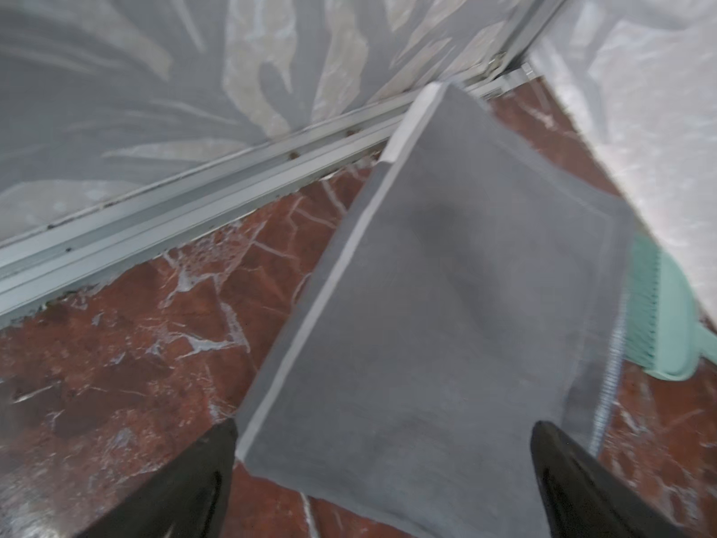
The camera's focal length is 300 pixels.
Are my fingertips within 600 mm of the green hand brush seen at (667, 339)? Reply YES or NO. YES.
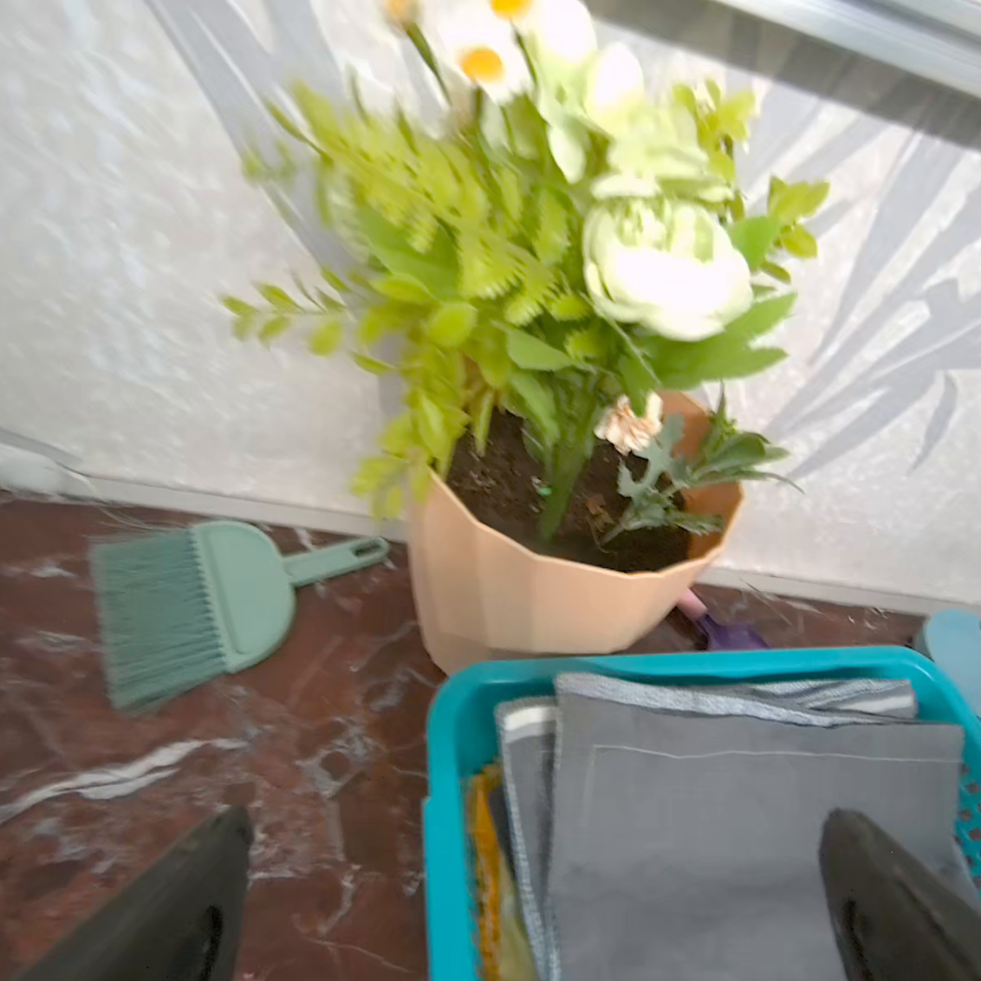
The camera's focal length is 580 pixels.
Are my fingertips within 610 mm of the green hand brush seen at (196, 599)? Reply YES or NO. YES.
